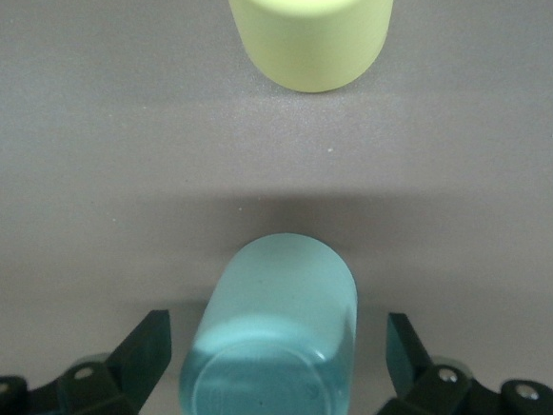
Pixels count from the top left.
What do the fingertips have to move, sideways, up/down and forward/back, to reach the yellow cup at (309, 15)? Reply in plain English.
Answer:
0.011 m right, 0.117 m up and 0.041 m back from the fingertips.
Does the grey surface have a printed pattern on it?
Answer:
No, it is plain grey with only a few tiny light specks.
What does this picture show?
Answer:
A translucent blue cup lies between two black gripper fingers on a plain grey surface, with part of a pale yellow-green cup at the top of the view.
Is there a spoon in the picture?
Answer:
No, there is no spoon in view.
